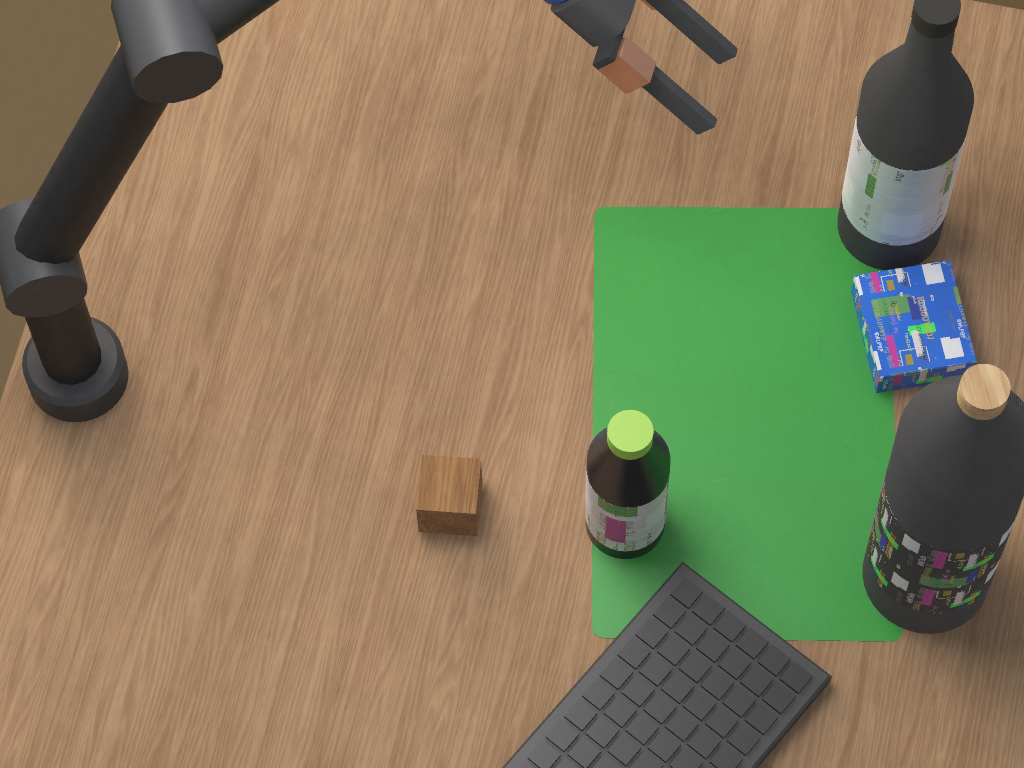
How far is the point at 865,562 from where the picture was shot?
2.030m

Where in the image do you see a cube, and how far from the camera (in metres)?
(449,495), 2.035 metres

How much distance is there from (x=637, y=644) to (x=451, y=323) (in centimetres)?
28.4

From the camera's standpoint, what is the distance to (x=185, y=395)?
2115mm

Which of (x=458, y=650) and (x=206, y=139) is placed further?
(x=206, y=139)

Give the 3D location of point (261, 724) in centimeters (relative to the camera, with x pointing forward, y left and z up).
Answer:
(201.2, 17.0, -23.1)

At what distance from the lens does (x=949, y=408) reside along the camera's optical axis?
1.794 metres

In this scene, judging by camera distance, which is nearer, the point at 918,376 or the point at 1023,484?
the point at 1023,484

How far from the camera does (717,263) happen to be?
84.76 inches

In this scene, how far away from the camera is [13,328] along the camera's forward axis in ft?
10.470

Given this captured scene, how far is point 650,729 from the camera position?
6.522 feet

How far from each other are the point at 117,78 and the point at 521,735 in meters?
0.539

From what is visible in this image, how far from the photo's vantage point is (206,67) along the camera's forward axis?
5.724ft

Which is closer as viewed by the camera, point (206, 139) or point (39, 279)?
point (39, 279)

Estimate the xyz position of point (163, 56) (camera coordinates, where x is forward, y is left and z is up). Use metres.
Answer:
(1.721, 0.203, 0.190)

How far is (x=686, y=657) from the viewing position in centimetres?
201.2

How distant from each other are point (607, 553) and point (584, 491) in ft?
0.166

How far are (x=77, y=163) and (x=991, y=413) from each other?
581 millimetres
